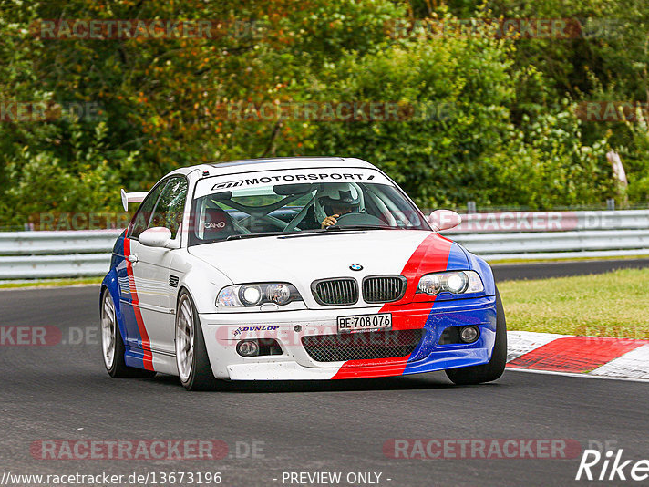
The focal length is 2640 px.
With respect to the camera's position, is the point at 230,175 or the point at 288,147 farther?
the point at 288,147

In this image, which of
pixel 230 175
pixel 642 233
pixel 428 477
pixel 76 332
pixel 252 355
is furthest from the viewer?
pixel 642 233

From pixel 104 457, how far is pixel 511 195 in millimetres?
49370

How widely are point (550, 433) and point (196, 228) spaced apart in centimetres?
598

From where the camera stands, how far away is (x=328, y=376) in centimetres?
1691

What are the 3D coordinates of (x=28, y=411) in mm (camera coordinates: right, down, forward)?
(-1832, 1041, 16380)

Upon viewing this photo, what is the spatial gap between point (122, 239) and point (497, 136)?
4108 centimetres

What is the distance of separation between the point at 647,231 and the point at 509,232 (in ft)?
10.5

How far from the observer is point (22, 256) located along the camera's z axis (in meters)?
44.1

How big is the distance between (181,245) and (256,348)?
6.94 ft

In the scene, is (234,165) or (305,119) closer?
(234,165)

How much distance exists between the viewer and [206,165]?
20.8 metres

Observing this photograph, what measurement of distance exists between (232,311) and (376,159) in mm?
43423

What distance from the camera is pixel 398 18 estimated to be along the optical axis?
7056 cm

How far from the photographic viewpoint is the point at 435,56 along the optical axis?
61.6 meters

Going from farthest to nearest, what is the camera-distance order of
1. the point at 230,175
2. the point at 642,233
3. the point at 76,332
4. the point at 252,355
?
the point at 642,233, the point at 76,332, the point at 230,175, the point at 252,355

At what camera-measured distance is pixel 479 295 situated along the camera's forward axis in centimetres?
1750

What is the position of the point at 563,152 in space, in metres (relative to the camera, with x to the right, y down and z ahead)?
(6.32, -2.40, 69.86)

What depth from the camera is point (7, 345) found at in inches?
1018

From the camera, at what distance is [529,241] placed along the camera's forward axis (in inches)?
2022

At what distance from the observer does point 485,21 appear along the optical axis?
7667cm

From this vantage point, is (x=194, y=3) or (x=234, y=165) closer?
(x=234, y=165)

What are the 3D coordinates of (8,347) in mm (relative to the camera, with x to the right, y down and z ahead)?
(-3051, 999, 25555)
